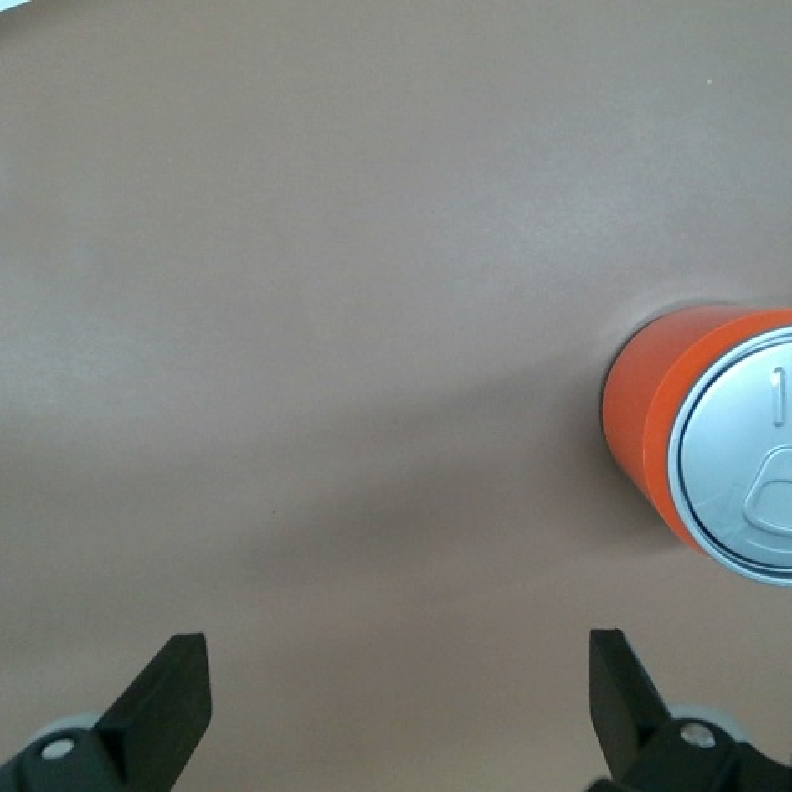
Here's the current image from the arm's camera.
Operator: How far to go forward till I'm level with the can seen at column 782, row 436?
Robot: About 23.4 centimetres.
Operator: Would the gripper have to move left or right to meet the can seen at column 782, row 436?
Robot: From what I can see, right.
